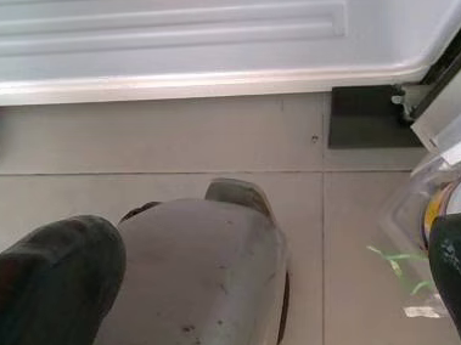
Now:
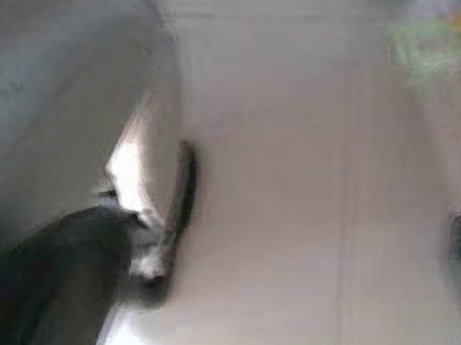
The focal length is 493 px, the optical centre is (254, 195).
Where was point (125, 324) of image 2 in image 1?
out of view
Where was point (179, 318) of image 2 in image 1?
out of view
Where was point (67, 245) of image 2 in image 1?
on the gripper
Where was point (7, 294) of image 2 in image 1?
on the gripper
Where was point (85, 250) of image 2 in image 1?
on the gripper
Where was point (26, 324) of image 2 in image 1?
on the gripper
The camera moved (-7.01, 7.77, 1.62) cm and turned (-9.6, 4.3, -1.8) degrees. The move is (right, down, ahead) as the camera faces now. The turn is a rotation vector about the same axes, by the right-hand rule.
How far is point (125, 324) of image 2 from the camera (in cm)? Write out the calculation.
Same point in image 1: out of view, so can't triangulate
Depth: about 57.9 cm
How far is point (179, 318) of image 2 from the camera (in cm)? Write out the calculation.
Same point in image 1: out of view, so can't triangulate
Depth: about 57.4 cm
